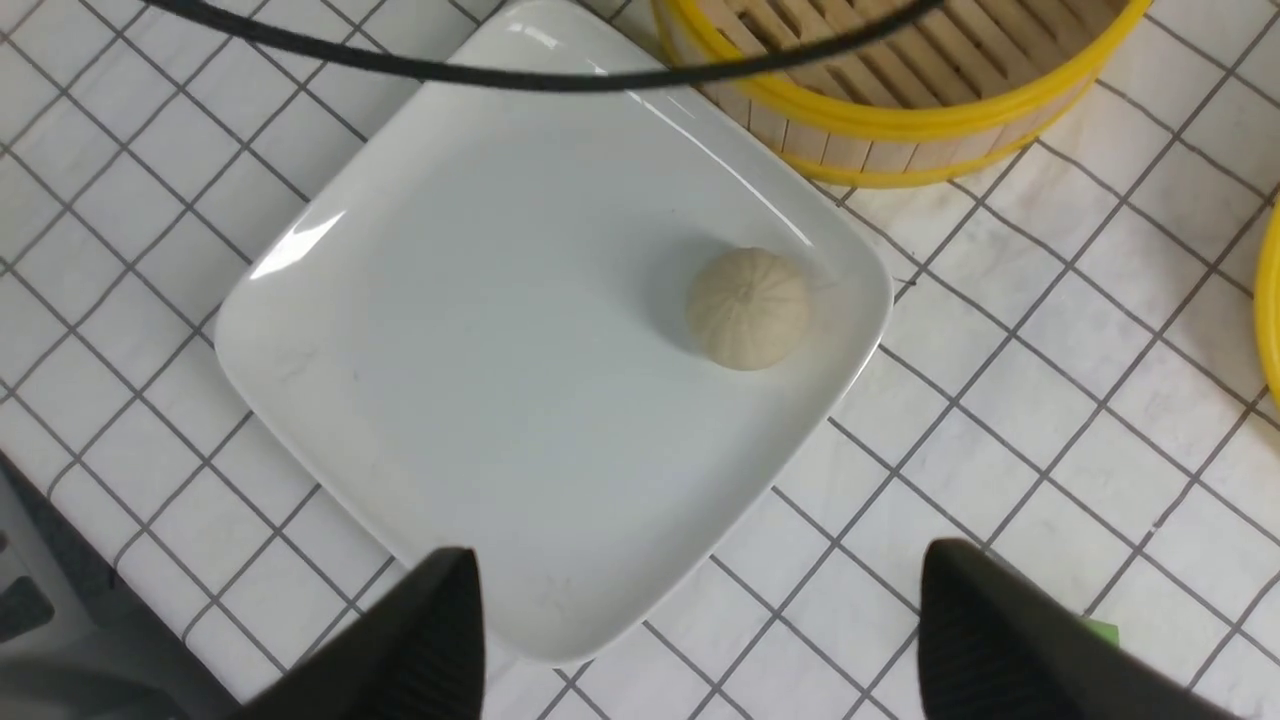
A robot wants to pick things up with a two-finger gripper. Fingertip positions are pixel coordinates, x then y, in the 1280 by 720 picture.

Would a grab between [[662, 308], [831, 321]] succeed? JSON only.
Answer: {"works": true}

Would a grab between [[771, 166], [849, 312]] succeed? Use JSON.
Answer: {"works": false, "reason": "misses"}

